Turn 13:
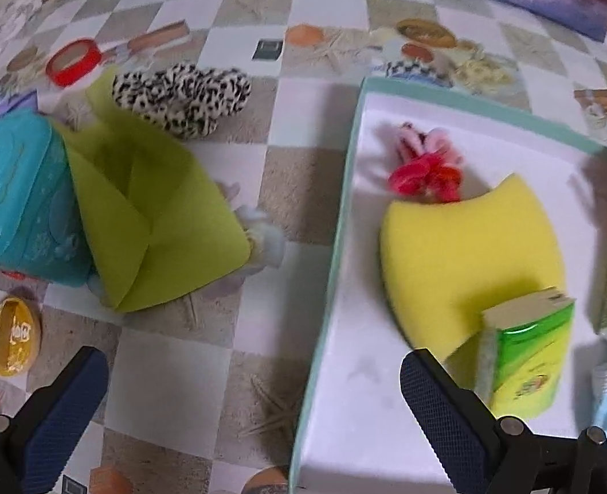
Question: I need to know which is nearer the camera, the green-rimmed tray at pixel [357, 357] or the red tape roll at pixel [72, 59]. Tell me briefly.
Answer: That would be the green-rimmed tray.

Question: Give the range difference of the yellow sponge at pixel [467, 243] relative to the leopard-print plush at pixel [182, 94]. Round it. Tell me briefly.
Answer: About -4 centimetres.

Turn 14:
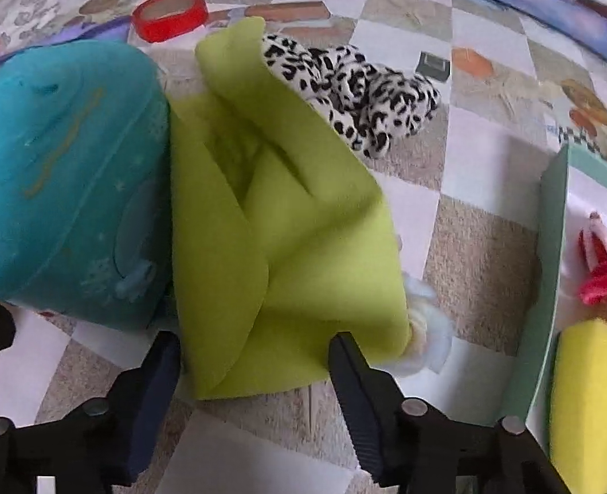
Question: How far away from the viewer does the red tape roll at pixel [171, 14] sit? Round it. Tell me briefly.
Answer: The depth is 20 centimetres.

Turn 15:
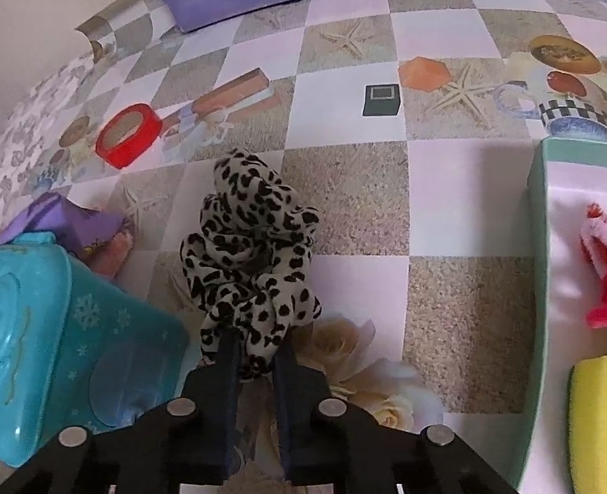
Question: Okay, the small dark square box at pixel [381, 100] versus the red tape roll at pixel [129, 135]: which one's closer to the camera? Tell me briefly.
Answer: Should be the small dark square box.

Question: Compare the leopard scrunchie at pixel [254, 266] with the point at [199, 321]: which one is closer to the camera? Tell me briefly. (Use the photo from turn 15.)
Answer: The leopard scrunchie at pixel [254, 266] is nearer.

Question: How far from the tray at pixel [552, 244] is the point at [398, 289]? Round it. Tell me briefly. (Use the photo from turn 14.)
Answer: 7 centimetres or so.

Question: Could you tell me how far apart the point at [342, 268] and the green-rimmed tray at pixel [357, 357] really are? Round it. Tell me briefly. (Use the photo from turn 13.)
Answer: Roughly 5 centimetres in a straight line.

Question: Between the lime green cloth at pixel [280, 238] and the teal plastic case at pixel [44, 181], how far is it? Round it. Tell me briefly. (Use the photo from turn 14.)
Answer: About 8 centimetres, straight-line.

